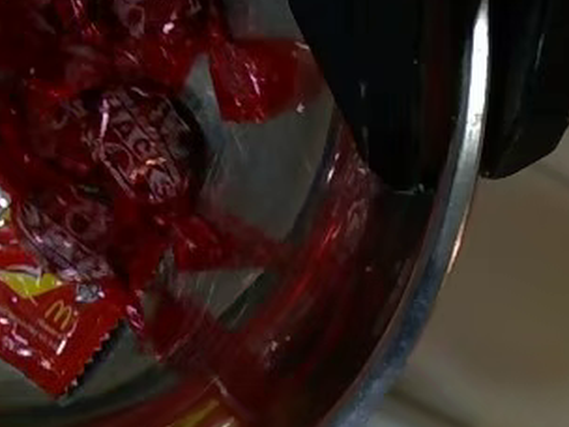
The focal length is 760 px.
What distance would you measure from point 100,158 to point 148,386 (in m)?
0.051

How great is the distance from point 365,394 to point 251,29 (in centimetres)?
7.8

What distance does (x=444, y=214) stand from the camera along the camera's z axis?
83mm

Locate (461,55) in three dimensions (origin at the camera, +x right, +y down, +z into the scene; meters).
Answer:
(0.018, -0.017, 0.078)

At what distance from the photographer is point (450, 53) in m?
0.078

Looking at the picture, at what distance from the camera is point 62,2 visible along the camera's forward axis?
0.154 metres

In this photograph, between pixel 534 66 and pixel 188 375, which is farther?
pixel 188 375

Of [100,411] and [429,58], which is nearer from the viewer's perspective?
[429,58]

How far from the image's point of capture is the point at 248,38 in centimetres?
14.6

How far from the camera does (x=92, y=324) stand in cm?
15.8

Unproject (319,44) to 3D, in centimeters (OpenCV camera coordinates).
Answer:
(0.4, -1.7, 7.6)

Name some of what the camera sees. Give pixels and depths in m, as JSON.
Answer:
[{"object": "steel bowl", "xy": [124, 414], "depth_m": 0.158}]

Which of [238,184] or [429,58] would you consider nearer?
[429,58]

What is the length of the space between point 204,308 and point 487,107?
89 millimetres

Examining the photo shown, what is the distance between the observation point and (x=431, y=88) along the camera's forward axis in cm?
7.8

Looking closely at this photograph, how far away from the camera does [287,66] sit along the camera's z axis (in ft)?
0.461

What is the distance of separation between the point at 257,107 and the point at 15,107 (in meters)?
0.059

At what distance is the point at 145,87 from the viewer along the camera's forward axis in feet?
0.497
